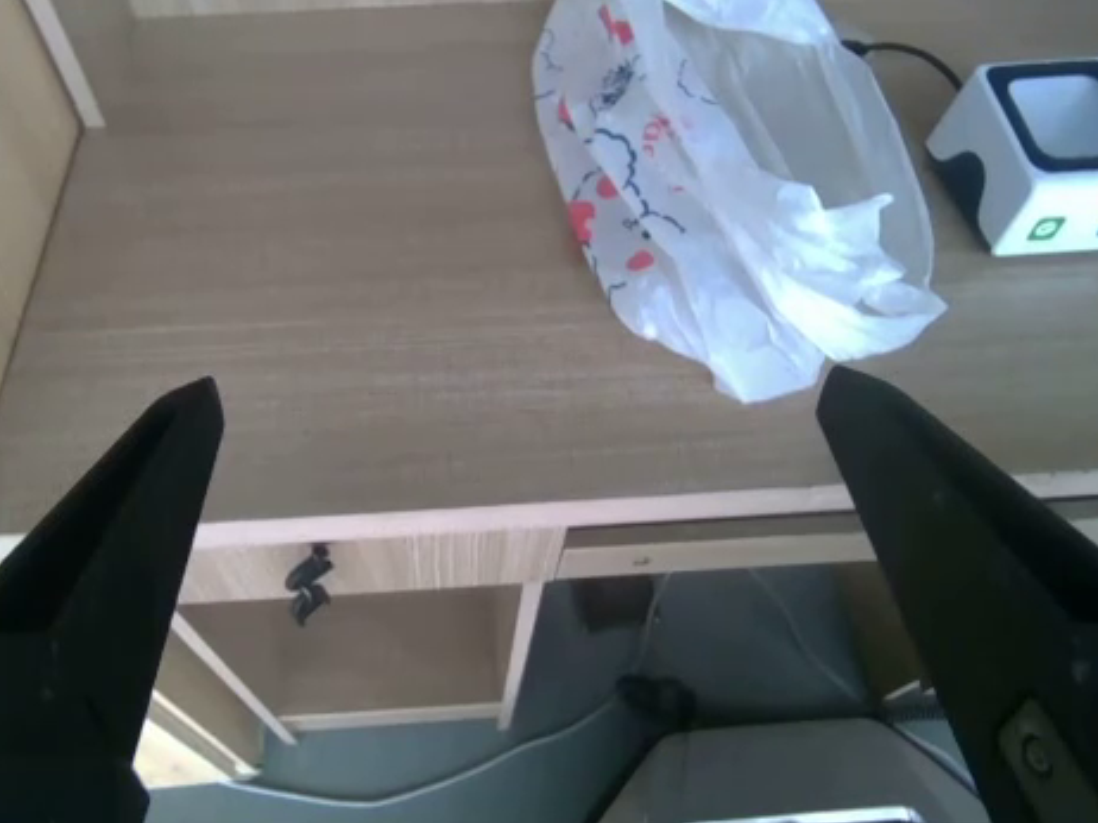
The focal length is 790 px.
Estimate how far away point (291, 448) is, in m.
0.41
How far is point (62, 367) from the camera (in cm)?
44.0
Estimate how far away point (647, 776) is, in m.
0.96
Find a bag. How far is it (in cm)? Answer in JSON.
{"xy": [716, 120], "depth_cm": 38.9}
